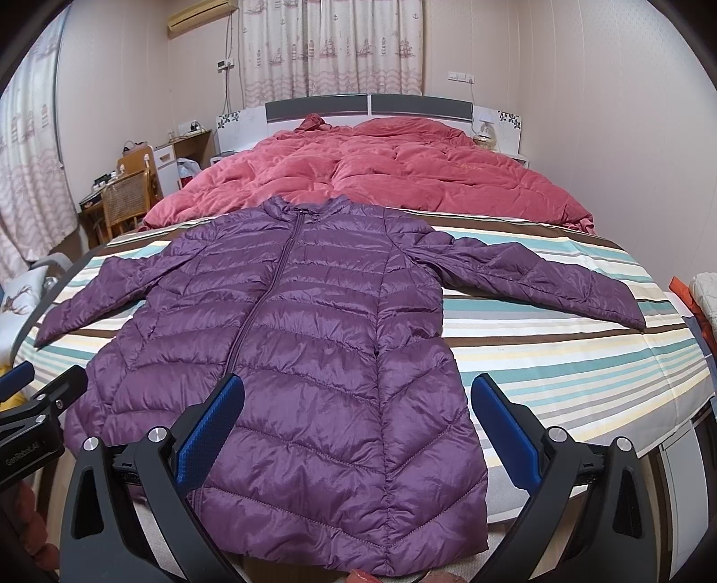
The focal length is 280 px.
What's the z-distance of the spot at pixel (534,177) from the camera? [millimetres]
~908 millimetres

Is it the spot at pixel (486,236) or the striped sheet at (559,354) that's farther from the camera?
the spot at pixel (486,236)

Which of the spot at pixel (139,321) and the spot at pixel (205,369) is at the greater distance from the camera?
the spot at pixel (139,321)

